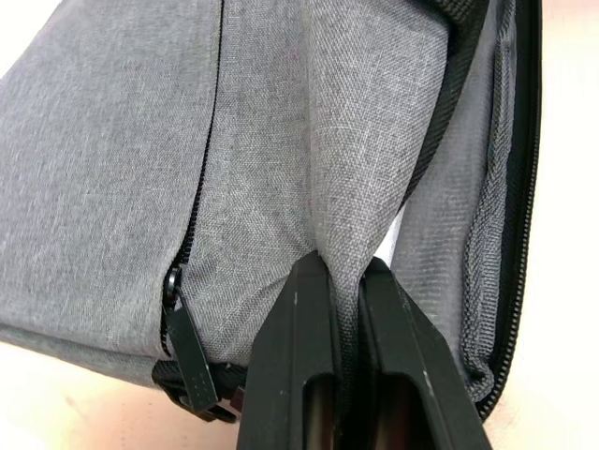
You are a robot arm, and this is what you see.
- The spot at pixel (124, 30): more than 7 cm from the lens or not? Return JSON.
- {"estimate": true}
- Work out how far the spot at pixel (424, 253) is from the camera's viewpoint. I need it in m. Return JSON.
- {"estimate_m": 0.102}
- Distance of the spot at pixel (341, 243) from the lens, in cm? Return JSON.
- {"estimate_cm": 7.7}
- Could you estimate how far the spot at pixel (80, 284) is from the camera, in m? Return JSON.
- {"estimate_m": 0.119}
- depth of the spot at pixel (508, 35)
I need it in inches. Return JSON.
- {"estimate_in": 4.9}
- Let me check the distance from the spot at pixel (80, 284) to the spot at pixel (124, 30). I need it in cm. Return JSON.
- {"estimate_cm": 10.8}
